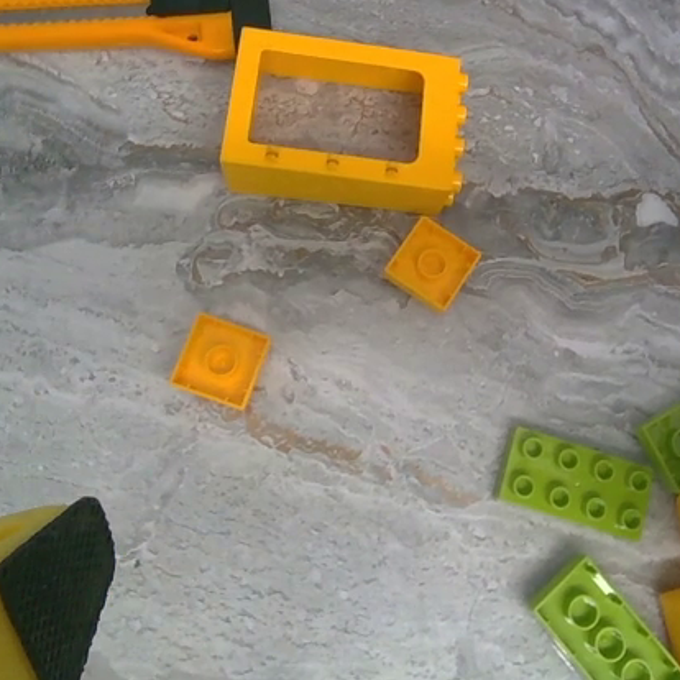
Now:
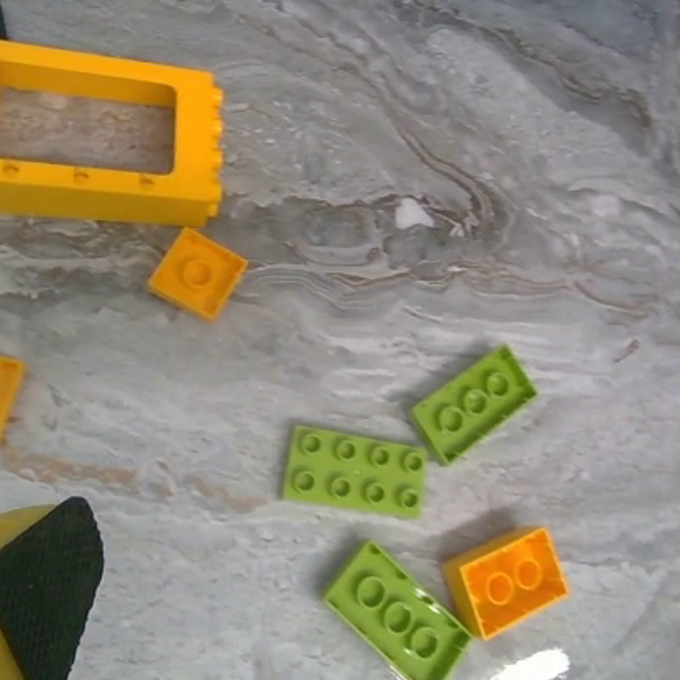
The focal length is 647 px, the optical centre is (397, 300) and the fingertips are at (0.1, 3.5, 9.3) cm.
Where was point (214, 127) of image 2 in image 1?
[458, 114]
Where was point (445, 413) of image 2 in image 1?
[679, 434]
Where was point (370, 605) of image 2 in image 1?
[580, 624]
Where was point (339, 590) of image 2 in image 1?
[549, 602]
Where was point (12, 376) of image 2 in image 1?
[260, 350]
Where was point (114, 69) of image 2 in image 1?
[366, 56]
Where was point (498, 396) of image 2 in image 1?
out of view
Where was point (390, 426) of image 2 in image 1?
[614, 438]
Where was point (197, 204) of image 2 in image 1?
[438, 193]
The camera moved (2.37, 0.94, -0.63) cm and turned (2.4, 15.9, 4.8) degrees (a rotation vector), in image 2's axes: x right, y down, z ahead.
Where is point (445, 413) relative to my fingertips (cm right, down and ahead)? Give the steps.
Same point in image 1: (679, 434)
Lens distortion: small
With the camera's turn undone = (679, 434) rotated by (-2.4, -15.9, -4.8) degrees = (496, 436)
Disparity in x = 496 − 445 = 51 px
Pixels from centre = 496 − 397 = 99 px
Depth = (focal length × move right − pixels from centre × move ahead) ÷ disparity = (647 × 2.37 − 99 × (-0.63)) ÷ 51 = (1533.39 − (-62.37)) ÷ 51 = 1595.76 ÷ 51 = 31.3 cm
Right of the camera = (x − centre x) × depth ÷ focal length = (445 − 397) × 31.3 ÷ 647 = 2.3 cm
Down from the camera = (y − centre y) × depth ÷ focal length = (413 − 300) × 31.3 ÷ 647 = 5.5 cm
Offset = (right, down, depth) − fingertips = (2.3, 5.5, 31.3) − (0.1, 3.5, 9.3) = (2.2, 2.0, 22.0) cm
Between the fingers? no
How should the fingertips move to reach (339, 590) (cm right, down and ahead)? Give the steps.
Same point in image 1: (549, 602)
Lens distortion: small
With the camera's turn undone = (549, 602) rotated by (-2.4, -15.9, -4.8) degrees = (394, 619)
Disparity in x = 394 − 339 = 55 px
Pixels from centre = 394 − 397 = -3 px
Depth = (focal length × move right − pixels from centre × move ahead) ÷ disparity = (647 × 2.37 − (-3) × (-0.63)) ÷ 55 = (1533.39 − 1.89) ÷ 55 = 1531.5 ÷ 55 = 27.8 cm
Right of the camera = (x − centre x) × depth ÷ focal length = (339 − 397) × 27.8 ÷ 647 = -2.5 cm
Down from the camera = (y − centre y) × depth ÷ focal length = (590 − 300) × 27.8 ÷ 647 = 12.5 cm
Offset = (right, down, depth) − fingertips = (-2.5, 12.5, 27.8) − (0.1, 3.5, 9.3) = (-2.6, 9.0, 18.5) cm
Between the fingers? no
